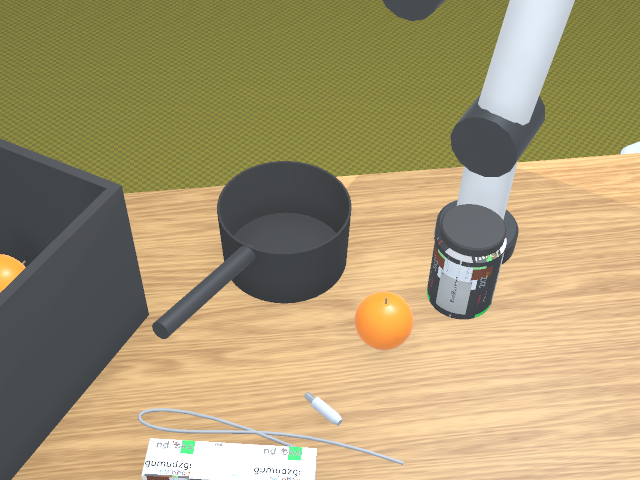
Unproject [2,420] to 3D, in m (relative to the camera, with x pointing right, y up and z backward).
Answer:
(-0.319, -0.182, -0.841)

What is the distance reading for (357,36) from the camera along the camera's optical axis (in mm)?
3029

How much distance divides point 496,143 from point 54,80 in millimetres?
2195

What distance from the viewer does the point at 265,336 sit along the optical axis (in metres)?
1.031

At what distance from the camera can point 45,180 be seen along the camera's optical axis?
0.935 m

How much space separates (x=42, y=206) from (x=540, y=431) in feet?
2.059

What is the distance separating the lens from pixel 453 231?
97.7cm

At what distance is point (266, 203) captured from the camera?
1.157 metres

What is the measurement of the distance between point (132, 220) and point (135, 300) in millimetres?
193

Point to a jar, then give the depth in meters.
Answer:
[466,261], 0.971 meters

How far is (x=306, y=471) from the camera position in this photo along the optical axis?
864 mm

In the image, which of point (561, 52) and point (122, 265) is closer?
point (122, 265)

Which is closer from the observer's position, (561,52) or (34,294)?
(34,294)

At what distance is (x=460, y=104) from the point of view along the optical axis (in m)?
2.756

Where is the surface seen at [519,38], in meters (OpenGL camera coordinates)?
(0.209, 0.212, -0.878)

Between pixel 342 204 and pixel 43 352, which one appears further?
pixel 342 204

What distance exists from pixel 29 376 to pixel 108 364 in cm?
14.8

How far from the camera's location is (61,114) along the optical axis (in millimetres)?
2689
